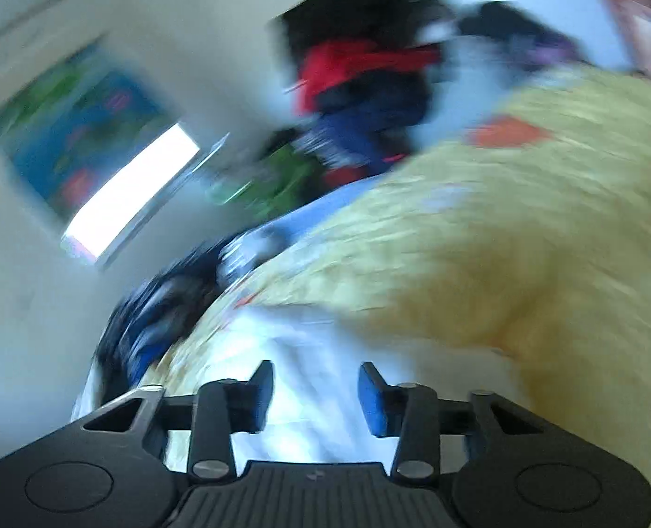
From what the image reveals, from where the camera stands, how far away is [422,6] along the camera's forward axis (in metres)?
1.255

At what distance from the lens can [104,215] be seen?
202.1 centimetres

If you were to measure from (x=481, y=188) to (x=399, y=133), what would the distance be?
1.117 m

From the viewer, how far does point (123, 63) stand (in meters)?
2.101

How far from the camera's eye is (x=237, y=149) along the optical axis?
7.611 feet

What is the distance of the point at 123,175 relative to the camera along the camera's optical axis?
212.4cm

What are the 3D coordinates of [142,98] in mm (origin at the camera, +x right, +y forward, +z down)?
(-1389, 2199, -1309)

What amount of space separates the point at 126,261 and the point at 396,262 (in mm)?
2166

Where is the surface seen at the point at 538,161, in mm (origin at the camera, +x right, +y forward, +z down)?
(258, 353, -129)

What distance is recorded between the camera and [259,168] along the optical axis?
2289mm

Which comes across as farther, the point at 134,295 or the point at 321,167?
the point at 321,167

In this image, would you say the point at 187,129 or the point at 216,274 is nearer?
the point at 216,274

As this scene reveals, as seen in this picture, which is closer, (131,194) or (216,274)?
(216,274)

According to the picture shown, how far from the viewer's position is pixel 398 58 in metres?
1.287

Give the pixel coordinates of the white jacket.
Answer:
(300, 347)

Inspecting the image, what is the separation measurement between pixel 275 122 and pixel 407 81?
65.64 inches

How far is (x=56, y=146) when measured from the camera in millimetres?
1780

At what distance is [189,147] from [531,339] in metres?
2.711
